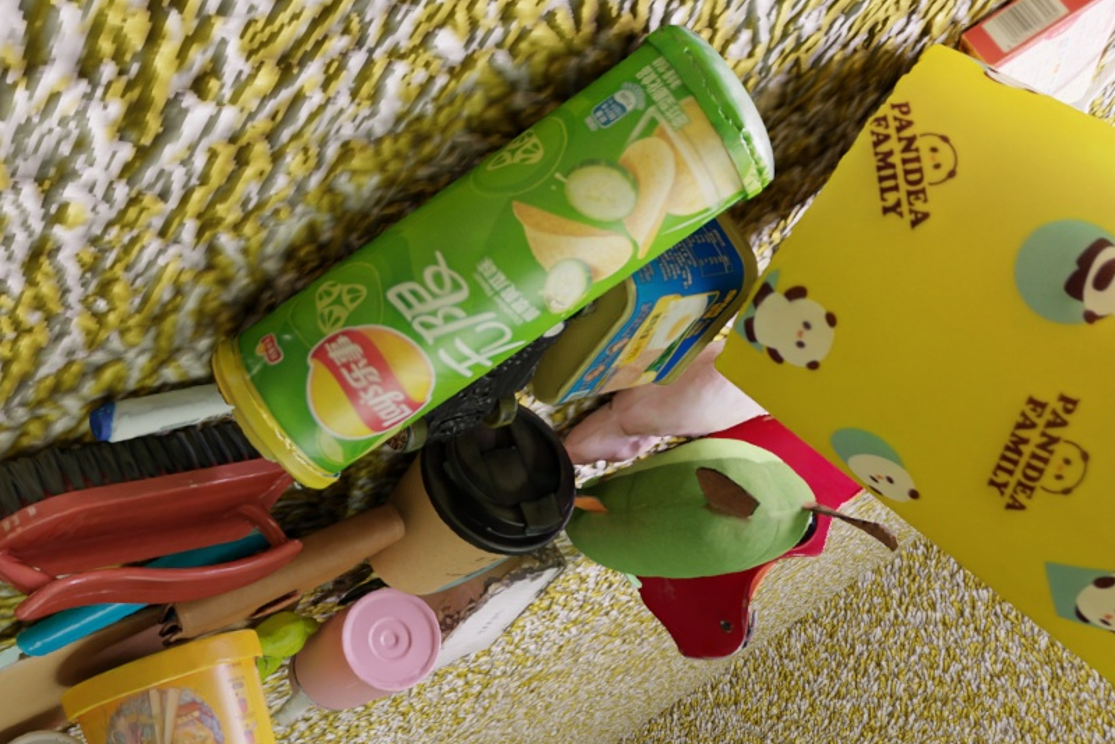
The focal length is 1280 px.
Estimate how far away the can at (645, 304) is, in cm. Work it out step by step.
Edge pixels: (537, 401), (750, 247)
Physical span across the line of sight ~ 12.8 cm
Span in the image = sqrt((750 - 537)**2 + (401 - 247)**2) = 263 px
Depth = focal length * physical span / span in the image = 1280 * 12.8 / 263 = 62.3 cm
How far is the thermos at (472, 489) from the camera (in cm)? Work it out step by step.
Edge pixels: (369, 559), (574, 472)
Physical span across the line of sight ~ 12.7 cm
Span in the image = sqrt((574 - 369)**2 + (559 - 472)**2) = 223 px
Depth = focal length * physical span / span in the image = 1280 * 12.7 / 223 = 72.9 cm
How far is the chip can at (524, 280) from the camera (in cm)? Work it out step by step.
Edge pixels: (251, 440), (743, 85)
Physical span across the line of sight ~ 23.3 cm
Span in the image = sqrt((743 - 251)**2 + (440 - 85)**2) = 607 px
Depth = focal length * physical span / span in the image = 1280 * 23.3 / 607 = 49.1 cm
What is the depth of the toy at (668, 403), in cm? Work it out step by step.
Edge pixels: (574, 463), (730, 382)
Physical span across the line of sight ~ 11.3 cm
Span in the image = sqrt((730 - 574)**2 + (463 - 382)**2) = 176 px
Depth = focal length * physical span / span in the image = 1280 * 11.3 / 176 = 82.2 cm
